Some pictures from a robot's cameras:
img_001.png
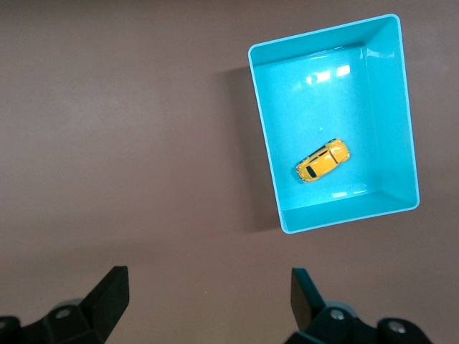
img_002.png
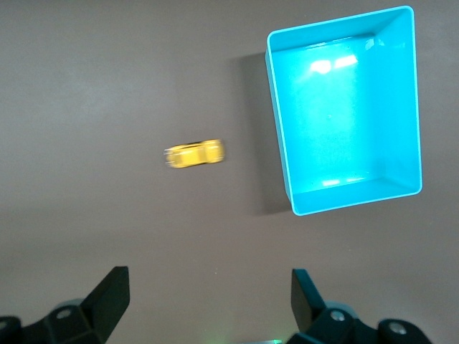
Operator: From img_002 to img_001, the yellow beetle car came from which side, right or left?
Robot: Left
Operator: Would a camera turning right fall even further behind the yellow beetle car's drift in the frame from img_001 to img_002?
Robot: Yes
